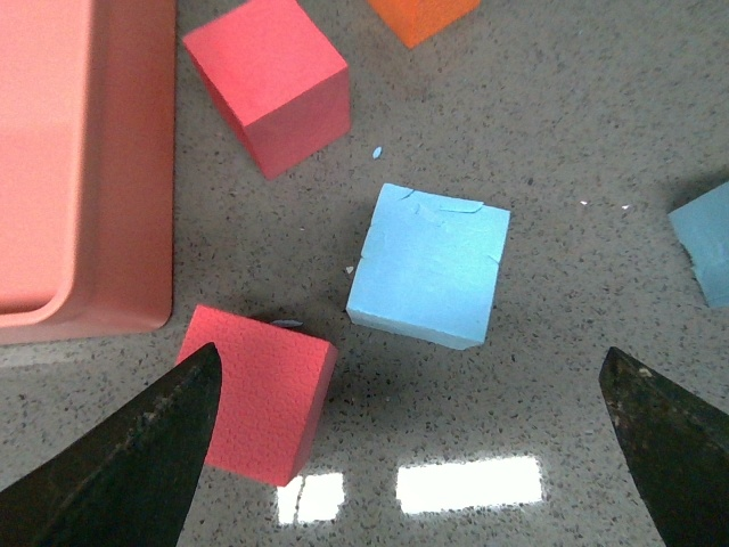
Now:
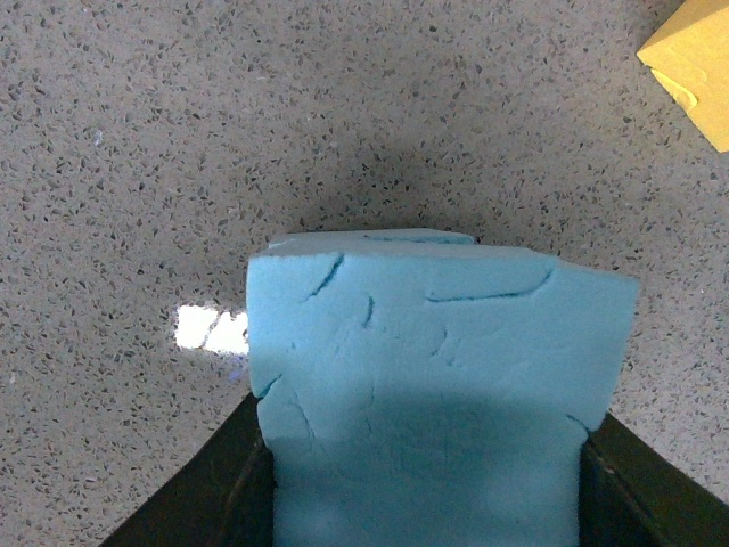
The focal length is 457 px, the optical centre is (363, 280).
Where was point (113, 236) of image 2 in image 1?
[559, 238]
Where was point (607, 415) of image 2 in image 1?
on the gripper
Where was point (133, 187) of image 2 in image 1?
[563, 205]
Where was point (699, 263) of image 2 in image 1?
out of view
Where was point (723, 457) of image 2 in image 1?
out of view
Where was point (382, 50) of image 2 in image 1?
[681, 93]
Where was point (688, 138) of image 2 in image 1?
out of view
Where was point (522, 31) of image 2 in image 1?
out of view
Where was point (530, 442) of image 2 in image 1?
moved
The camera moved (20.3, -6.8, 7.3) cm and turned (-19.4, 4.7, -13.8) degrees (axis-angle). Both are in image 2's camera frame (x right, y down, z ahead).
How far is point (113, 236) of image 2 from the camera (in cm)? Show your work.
Same point in image 1: (559, 238)
Lens distortion: small
Corrected for the turn = (559, 238) rotated by (19.4, -4.7, 13.8) degrees = (552, 124)
Disparity in x = 552 − 113 = 439 px
Pixels from centre = 552 − 363 = 189 px
Depth = (focal length × move right − pixels from centre × move ahead) ÷ disparity = (457 × 20.3 − 189 × 7.3) ÷ 439 = (9277.1 − 1379.7) ÷ 439 = 7897.4 ÷ 439 = 18.0 cm
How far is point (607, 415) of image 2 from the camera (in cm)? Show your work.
Same point in image 1: it moves with the camera, so can't triangulate
Depth ≈ 7.6 cm
